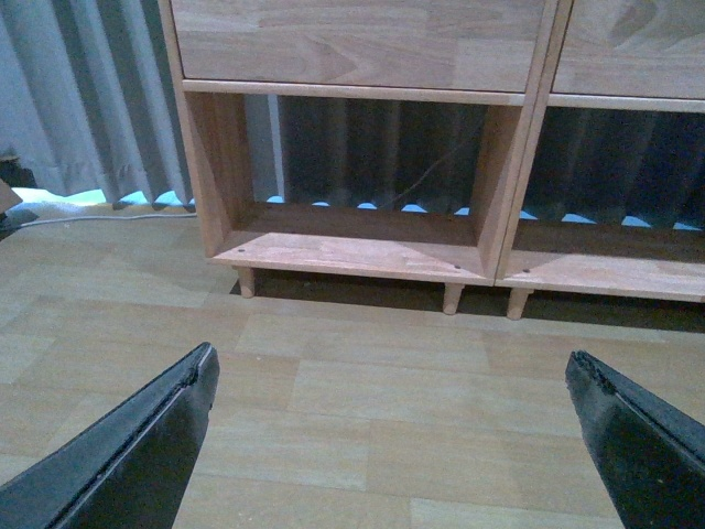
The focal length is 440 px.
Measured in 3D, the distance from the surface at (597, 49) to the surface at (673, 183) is 607 mm.
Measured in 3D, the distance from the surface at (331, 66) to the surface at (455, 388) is 587 mm.
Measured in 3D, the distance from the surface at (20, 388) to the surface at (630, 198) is 1411 mm.
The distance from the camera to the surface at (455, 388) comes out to 796 mm.
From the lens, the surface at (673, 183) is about 1058 mm away.
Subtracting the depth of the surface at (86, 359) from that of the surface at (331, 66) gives -147 mm.
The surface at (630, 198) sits 1126 mm from the camera.
